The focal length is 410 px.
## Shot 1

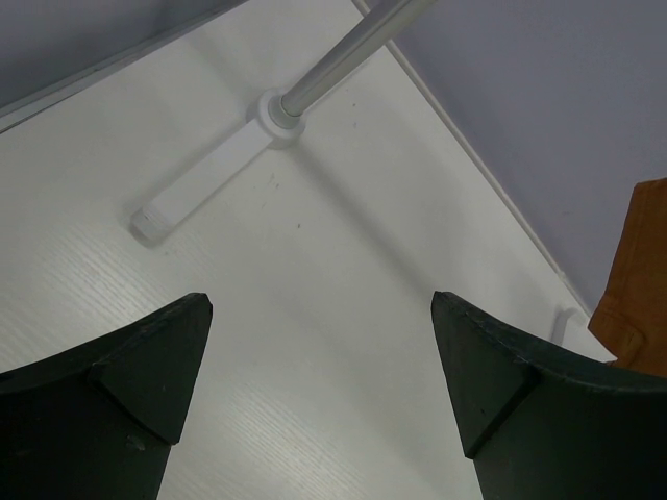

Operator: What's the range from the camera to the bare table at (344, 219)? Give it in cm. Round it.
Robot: 46 cm.
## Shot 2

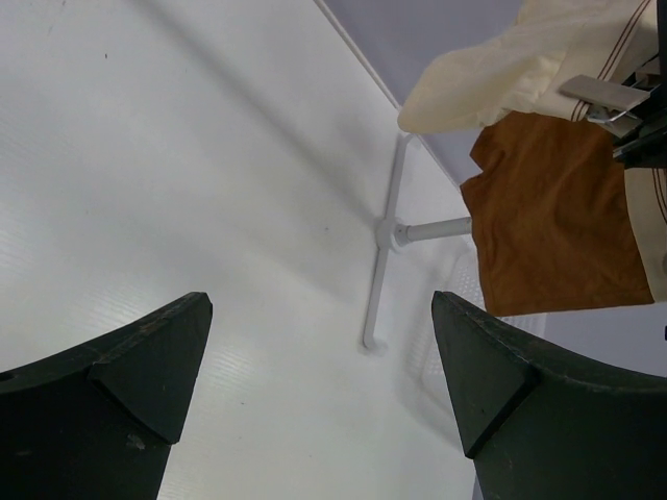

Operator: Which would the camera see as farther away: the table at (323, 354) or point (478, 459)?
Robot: The table at (323, 354).
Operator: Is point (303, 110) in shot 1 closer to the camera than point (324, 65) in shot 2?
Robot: Yes.
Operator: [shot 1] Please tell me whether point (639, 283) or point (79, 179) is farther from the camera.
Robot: Point (639, 283).
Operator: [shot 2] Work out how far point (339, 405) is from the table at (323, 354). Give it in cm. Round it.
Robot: 7 cm.
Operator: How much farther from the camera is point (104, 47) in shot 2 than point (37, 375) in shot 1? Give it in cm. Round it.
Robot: 29 cm.
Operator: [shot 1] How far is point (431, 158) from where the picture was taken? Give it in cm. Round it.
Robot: 56 cm.
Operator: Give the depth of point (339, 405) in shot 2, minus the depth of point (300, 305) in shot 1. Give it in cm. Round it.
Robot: 13 cm.
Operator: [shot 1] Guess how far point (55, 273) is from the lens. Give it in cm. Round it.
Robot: 31 cm.
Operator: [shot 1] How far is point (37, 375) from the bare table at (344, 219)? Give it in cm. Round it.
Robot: 40 cm.
